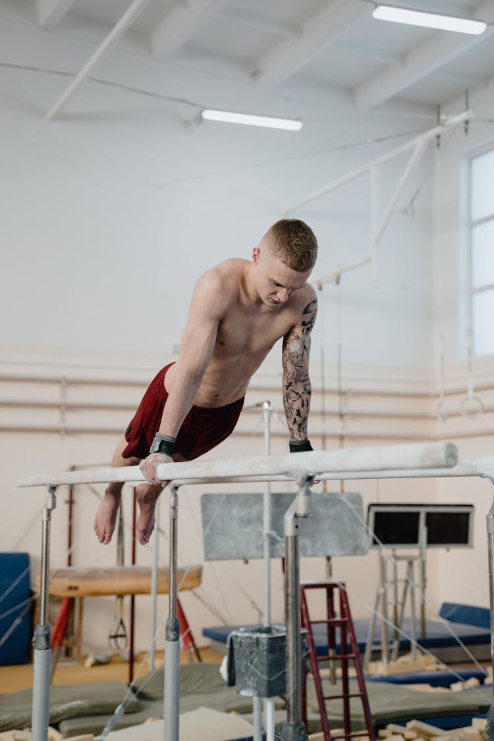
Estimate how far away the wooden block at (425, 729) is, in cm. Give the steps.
Endpoints: (407, 723), (442, 735)
Physical span ≈ 22.9 cm
Apparent span = √((442 - 407)² + (735 - 723)²) = 37 px
Focal length ≈ 820 px
Depth = focal length × physical span / apparent span = 820 × 22.9 / 37 = 507.5 cm
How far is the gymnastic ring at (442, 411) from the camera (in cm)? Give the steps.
Endpoints: (442, 398), (442, 421)
Physical span ≈ 24.2 cm
Apparent span = 421 - 398 = 23 px
Depth = focal length × physical span / apparent span = 820 × 24.2 / 23 = 862.8 cm
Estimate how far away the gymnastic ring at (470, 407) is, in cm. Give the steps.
Endpoints: (460, 406), (484, 406)
Physical span ≈ 27.3 cm
Apparent span = 484 - 460 = 24 px
Depth = focal length × physical span / apparent span = 820 × 27.3 / 24 = 932.8 cm
